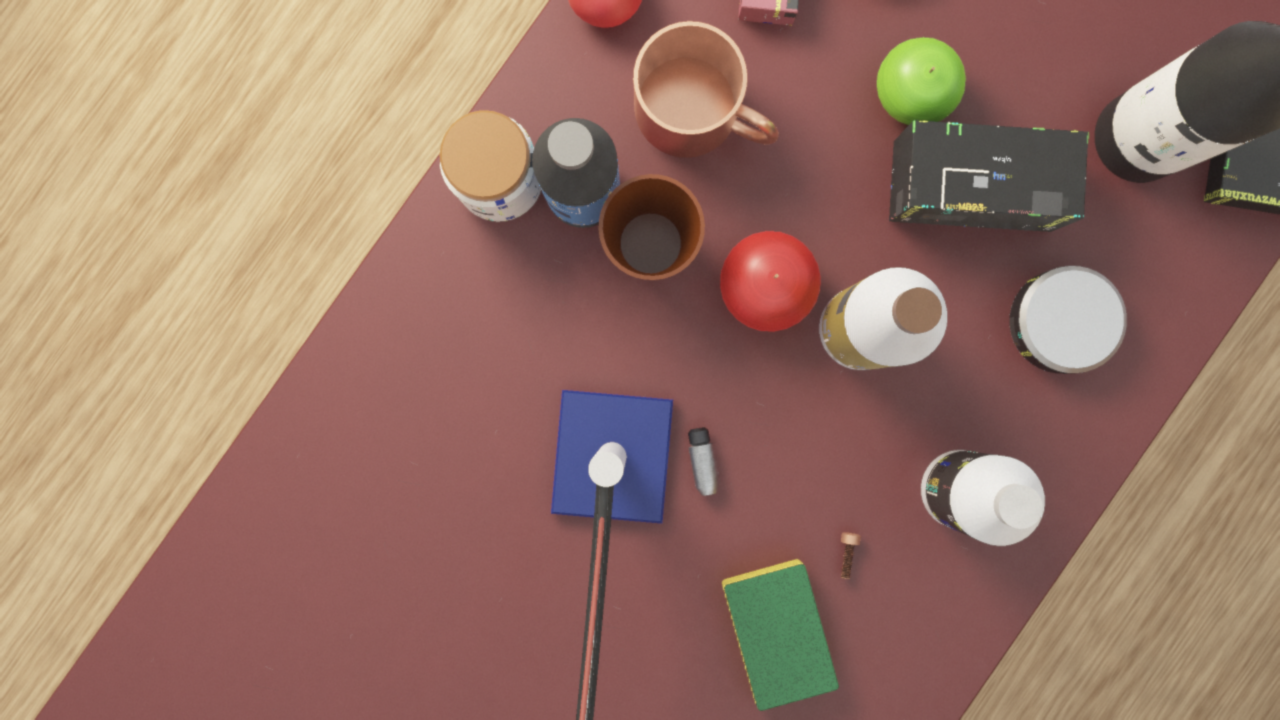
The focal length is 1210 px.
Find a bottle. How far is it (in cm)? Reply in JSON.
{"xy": [884, 321], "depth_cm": 81.2}
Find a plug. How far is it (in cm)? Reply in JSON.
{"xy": [703, 461], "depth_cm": 96.5}
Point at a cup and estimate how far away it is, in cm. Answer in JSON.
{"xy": [651, 227], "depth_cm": 98.7}
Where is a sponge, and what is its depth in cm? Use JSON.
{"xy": [780, 634], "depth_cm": 94.9}
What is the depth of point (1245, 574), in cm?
159.9
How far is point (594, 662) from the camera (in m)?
0.83
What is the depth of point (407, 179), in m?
1.62
